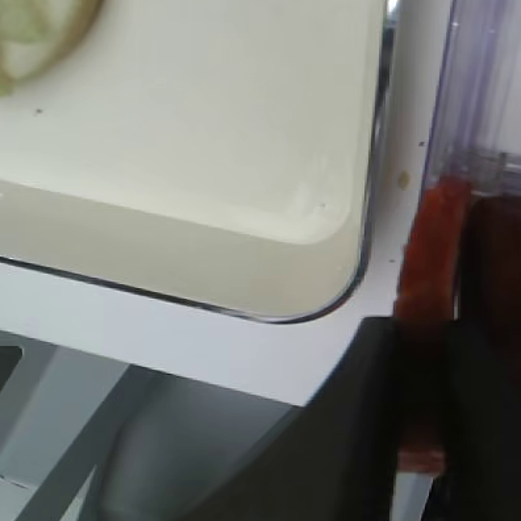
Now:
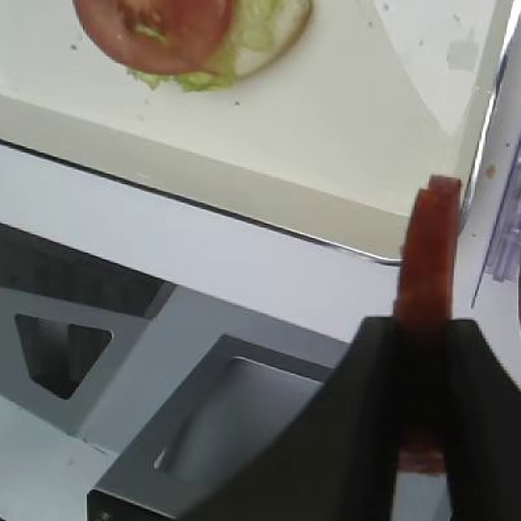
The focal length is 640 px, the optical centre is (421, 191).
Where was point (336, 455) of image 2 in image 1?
on the gripper
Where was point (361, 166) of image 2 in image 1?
[225, 184]
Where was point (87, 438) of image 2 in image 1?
[4, 474]
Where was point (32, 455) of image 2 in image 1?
out of view
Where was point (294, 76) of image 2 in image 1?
[106, 69]
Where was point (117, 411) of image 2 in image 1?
[35, 440]
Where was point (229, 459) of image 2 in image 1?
[167, 484]
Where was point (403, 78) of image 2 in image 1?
[260, 61]
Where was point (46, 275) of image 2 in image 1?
out of view
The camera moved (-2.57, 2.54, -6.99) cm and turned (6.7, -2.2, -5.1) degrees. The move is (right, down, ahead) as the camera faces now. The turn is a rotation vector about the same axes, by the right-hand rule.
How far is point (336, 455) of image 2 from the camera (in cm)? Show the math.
In image 1: it moves with the camera, so can't triangulate
Depth ≈ 7.5 cm
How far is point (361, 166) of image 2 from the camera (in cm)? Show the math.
In image 1: (225, 184)
Lens distortion: small
Corrected for the turn = (225, 184) rotated by (-6.7, 2.2, 5.1) degrees = (249, 242)
Parallax in x = 249 − 361 = -112 px
Pixels from centre = 249 − 421 = -172 px
Depth = (focal length × move right − pixels from centre × move ahead) ÷ parallax = (640 × (-2.57) − (-172) × (-6.99)) ÷ (-112) = (-1644.8 − 1202.28) ÷ (-112) = -2847.08 ÷ (-112) = 25.4 cm
